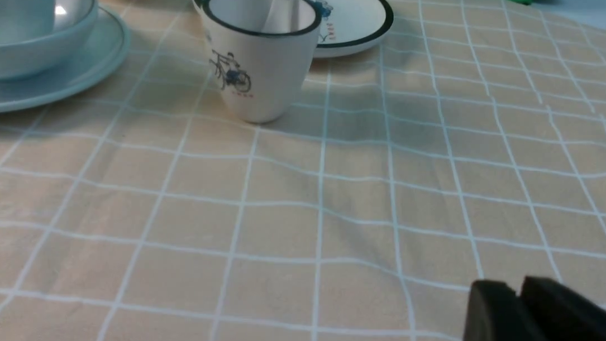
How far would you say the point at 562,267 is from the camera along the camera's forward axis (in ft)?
0.95

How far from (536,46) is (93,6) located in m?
0.41

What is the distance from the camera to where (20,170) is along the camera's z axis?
30.7cm

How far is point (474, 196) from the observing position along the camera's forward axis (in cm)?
32.8

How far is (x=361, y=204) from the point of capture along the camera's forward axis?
31.3cm

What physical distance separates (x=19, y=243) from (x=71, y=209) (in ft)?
0.10

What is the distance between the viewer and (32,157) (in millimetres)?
316

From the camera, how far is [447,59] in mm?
470

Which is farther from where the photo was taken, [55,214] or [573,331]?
[55,214]

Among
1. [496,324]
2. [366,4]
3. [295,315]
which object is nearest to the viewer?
[496,324]

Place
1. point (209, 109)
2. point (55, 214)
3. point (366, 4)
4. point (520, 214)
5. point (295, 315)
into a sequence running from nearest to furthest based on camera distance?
1. point (295, 315)
2. point (55, 214)
3. point (520, 214)
4. point (209, 109)
5. point (366, 4)

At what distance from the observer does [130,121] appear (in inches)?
13.86

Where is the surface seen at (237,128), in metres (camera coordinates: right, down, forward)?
(-0.045, -0.029, 0.357)

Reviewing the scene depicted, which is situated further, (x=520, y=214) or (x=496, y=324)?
(x=520, y=214)

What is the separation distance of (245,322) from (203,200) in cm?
8.6

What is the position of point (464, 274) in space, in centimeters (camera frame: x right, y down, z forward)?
(9.1, 5.8, 27.8)

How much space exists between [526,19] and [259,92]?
37.8 centimetres

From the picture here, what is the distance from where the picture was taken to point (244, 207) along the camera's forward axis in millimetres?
301

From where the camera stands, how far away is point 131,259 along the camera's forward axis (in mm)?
266

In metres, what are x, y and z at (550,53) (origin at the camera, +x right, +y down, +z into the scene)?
(0.248, -0.118, 0.501)

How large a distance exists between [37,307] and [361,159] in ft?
0.68

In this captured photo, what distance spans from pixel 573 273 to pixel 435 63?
239 mm

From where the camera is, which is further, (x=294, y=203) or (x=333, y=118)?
(x=333, y=118)
